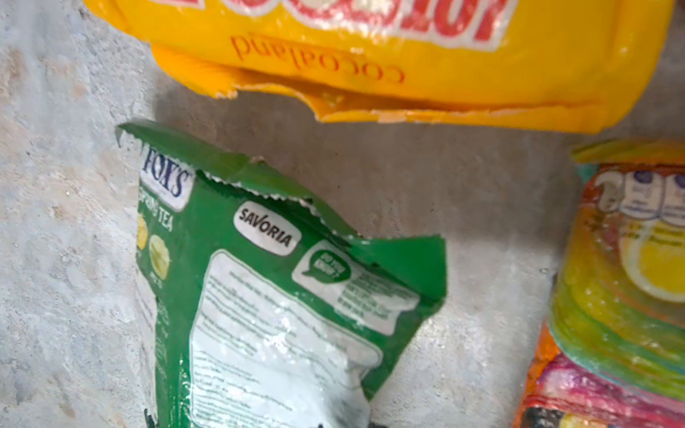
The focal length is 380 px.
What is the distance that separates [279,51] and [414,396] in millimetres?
134

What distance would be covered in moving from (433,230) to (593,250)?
0.050 meters

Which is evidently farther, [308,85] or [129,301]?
[129,301]

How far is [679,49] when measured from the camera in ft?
0.343

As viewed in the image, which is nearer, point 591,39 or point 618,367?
point 591,39

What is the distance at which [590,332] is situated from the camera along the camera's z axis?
0.332ft

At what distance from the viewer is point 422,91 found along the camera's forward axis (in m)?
0.081

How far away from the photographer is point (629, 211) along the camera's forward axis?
0.305 feet

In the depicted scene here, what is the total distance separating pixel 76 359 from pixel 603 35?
0.267 meters

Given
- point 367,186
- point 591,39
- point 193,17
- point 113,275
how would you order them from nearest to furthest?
point 591,39, point 193,17, point 367,186, point 113,275

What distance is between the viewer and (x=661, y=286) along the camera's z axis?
92mm

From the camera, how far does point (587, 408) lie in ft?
0.344

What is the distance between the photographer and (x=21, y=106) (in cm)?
17.7

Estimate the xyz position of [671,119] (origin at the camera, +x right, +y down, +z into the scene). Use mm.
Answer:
(93, -25, 108)

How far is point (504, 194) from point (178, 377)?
122mm

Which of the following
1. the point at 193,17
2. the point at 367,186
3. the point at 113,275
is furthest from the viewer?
the point at 113,275

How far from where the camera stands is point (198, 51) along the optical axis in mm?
100

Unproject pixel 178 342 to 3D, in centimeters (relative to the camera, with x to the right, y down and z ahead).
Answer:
(-5.3, 3.9, 12.2)

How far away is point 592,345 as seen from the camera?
10.1 centimetres

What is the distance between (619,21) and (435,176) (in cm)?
7.3

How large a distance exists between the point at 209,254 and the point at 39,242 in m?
0.147

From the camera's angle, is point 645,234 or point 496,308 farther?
point 496,308

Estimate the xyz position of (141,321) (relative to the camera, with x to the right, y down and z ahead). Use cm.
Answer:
(-9.2, 4.6, 17.2)
